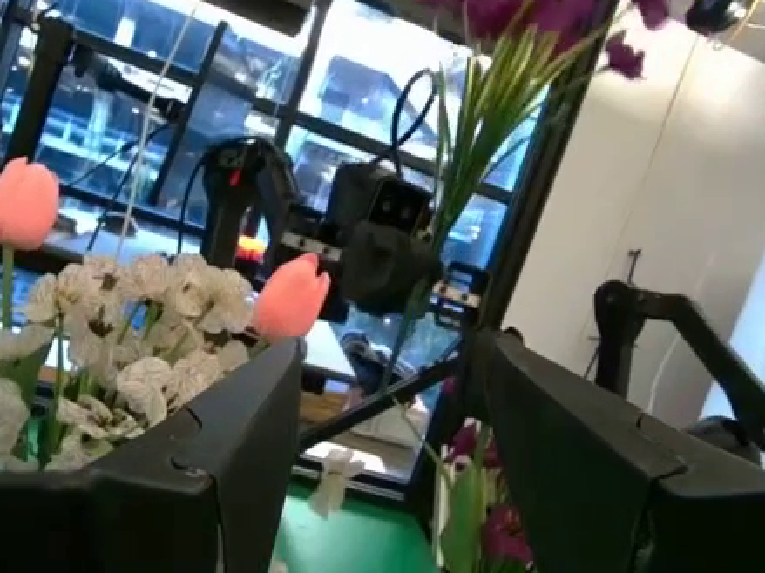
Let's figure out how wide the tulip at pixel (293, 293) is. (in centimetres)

3.2 centimetres

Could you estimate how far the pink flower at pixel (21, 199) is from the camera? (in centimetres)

29.4 centimetres

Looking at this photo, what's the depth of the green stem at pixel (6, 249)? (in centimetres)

29.3 centimetres

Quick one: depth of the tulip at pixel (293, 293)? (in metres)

0.290 metres

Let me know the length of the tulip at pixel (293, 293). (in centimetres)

5.0 centimetres

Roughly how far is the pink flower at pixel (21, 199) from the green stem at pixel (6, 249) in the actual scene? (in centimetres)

2.8 centimetres

